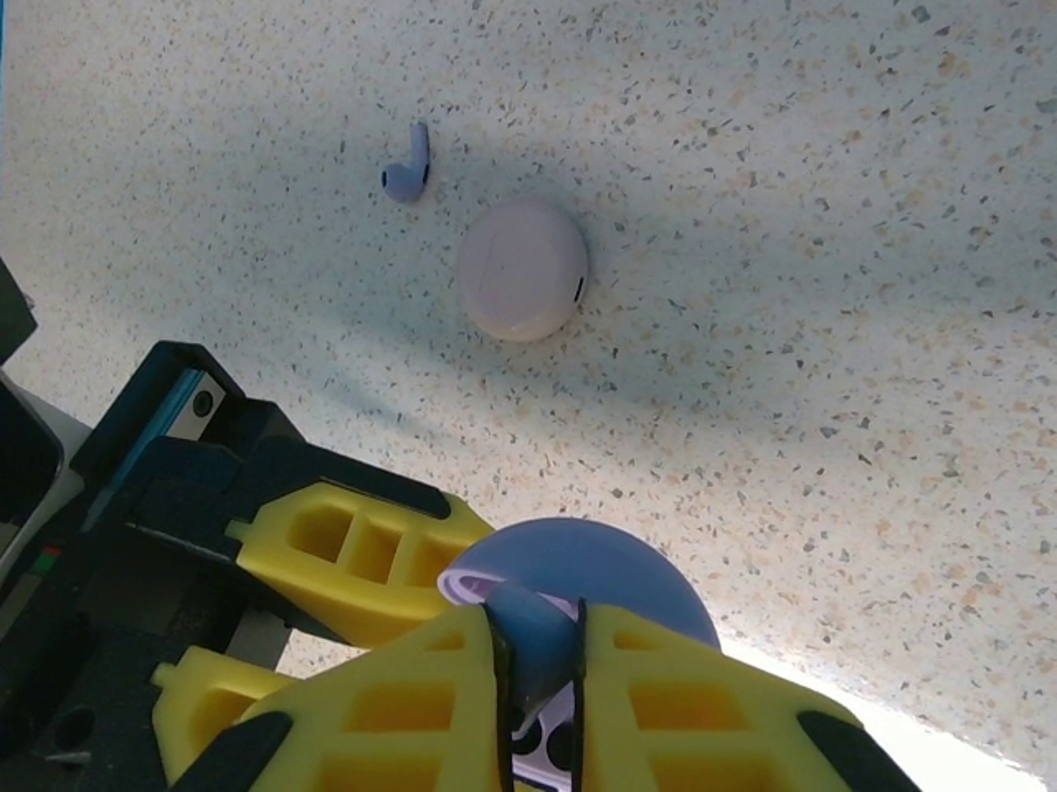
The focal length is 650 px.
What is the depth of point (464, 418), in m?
0.26
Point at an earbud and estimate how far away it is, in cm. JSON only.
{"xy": [402, 182], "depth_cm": 25.6}
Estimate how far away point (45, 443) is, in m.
0.10
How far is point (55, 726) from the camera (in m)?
0.10
